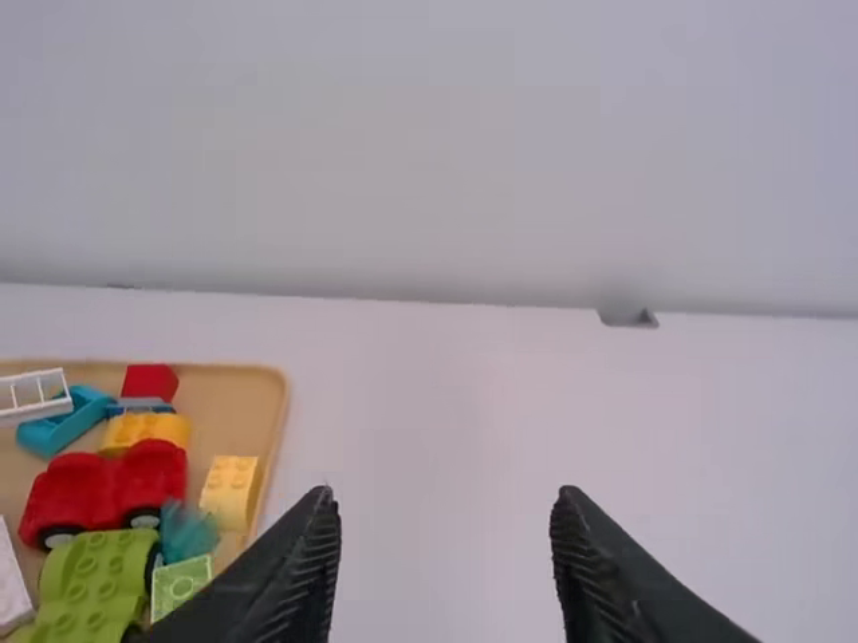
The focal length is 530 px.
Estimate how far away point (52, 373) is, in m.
0.409
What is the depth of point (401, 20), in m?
0.443
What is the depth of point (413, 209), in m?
0.549
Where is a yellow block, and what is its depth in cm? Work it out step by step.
Pixel: (229, 489)
Edge pixels: (221, 532), (235, 455)
Size in the image = √((235 - 221)² + (532 - 455)²) = 78 px
Real size ≈ 5.3 cm
Distance = focal length · real size / size in the image = 530 · 5.3 / 78 = 36.0 cm
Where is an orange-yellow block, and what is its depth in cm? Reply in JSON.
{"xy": [146, 429], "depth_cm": 39.1}
